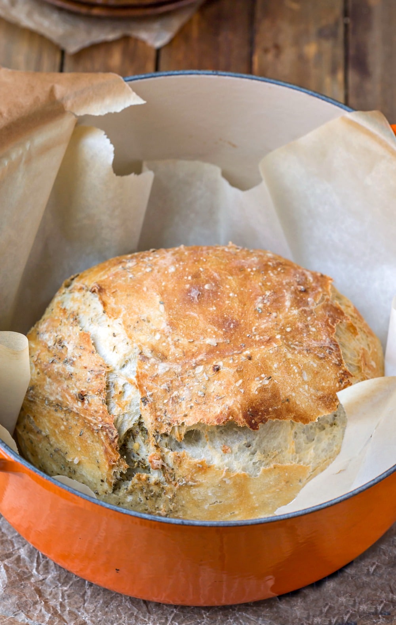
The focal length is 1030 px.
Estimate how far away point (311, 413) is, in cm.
61.0
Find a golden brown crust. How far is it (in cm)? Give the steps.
Location: (184, 355)
Opposite edges: (27, 395), (359, 315)
Apparent size = sqrt((359 - 27)^2 + (395 - 315)^2) = 342 px
Physical size ≈ 20.9 cm
Distance from the camera = focal length * physical size / apparent size = 1030 * 20.9 / 342 = 62.9 cm
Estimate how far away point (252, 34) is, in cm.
90.1
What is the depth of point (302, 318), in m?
0.636
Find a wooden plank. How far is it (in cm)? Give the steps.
Location: (113, 57)
Opposite edges: (64, 61), (155, 55)
Apparent size = sqrt((155 - 64)^2 + (61 - 55)^2) = 91 px
Physical size ≈ 7.8 cm
Distance from the camera = focal length * physical size / apparent size = 1030 * 7.8 / 91 = 88.3 cm
